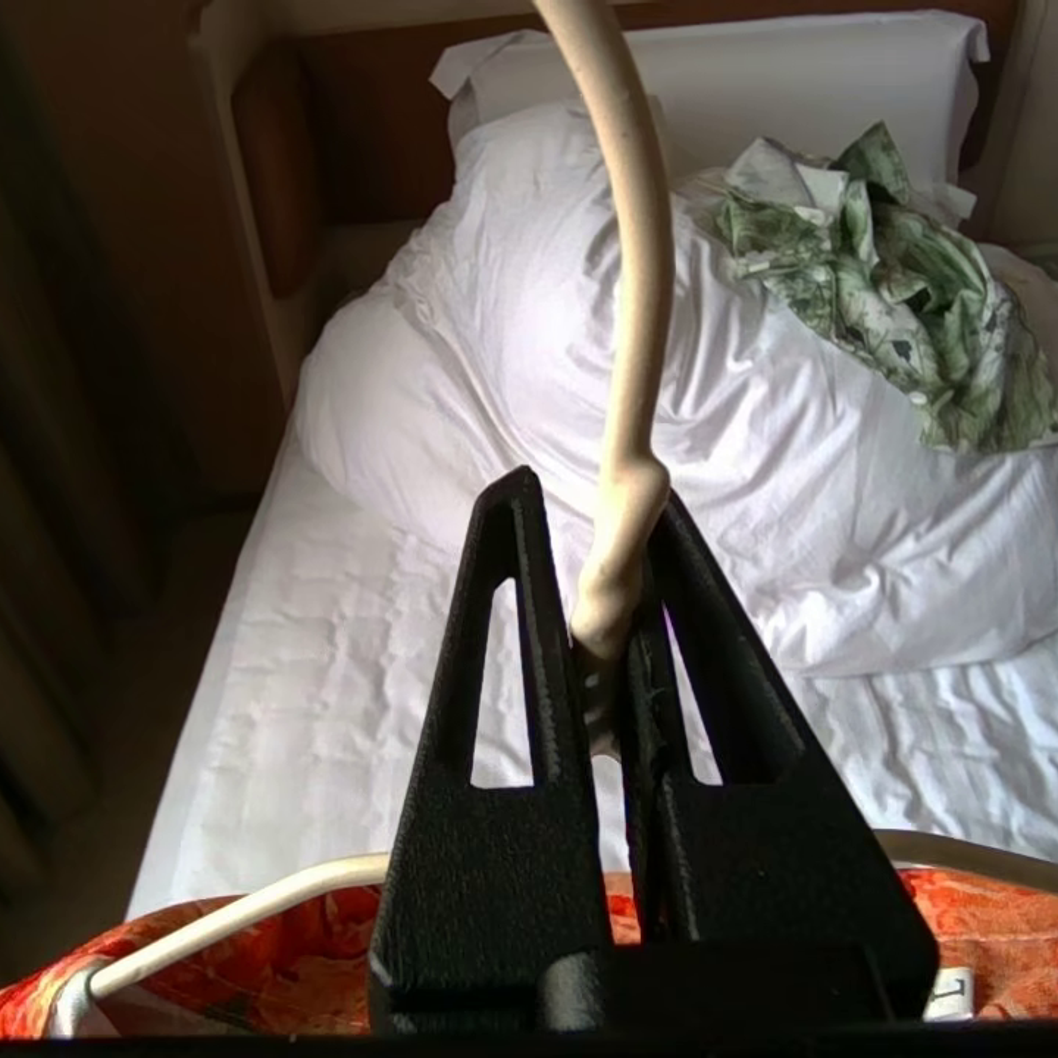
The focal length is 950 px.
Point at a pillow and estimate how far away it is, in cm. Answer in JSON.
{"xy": [916, 556], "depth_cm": 92.0}
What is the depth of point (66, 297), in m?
1.892
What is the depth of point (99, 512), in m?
1.851
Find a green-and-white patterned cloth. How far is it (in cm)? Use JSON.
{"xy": [876, 274], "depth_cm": 90.2}
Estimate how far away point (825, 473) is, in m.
0.907
